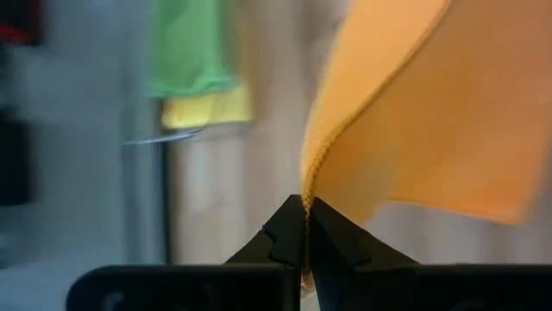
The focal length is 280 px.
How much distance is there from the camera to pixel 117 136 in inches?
19.26

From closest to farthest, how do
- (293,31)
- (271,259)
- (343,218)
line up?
(271,259), (343,218), (293,31)

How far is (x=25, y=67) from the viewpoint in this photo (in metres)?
0.605

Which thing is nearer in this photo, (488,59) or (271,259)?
(271,259)

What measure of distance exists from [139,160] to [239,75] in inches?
9.44

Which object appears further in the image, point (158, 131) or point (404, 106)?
point (158, 131)

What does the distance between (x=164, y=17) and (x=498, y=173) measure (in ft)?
1.507

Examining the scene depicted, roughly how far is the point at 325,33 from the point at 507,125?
223 mm

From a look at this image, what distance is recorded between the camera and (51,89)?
568 millimetres

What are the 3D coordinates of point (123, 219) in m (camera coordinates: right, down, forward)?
(-0.267, 0.106, 0.478)

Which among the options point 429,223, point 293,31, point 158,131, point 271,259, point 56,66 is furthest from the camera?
point 56,66

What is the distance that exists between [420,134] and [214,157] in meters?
0.276

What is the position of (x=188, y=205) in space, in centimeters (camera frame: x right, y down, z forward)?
(-13.9, 7.2, 43.0)

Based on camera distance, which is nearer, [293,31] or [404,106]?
[404,106]

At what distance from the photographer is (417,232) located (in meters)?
0.306

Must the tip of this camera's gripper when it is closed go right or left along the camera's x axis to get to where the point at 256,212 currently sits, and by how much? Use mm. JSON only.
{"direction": "left", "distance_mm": 40}

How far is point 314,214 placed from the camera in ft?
0.287

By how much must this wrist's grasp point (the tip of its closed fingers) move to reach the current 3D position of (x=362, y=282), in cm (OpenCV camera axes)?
(0.6, 0.4, -5.8)

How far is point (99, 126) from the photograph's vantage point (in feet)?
1.669

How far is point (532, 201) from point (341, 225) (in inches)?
11.70

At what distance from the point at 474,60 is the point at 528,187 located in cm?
13.1

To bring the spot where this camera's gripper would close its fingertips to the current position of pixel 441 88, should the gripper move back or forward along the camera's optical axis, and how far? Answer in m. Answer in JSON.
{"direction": "forward", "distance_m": 0.147}

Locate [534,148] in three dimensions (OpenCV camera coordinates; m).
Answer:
(0.241, -0.009, 0.261)

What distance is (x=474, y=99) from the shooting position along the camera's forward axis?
0.261 meters

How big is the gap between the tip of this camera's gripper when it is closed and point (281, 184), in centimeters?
26.2

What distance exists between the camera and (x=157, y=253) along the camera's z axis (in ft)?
1.423

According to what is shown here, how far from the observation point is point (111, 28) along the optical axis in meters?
0.502
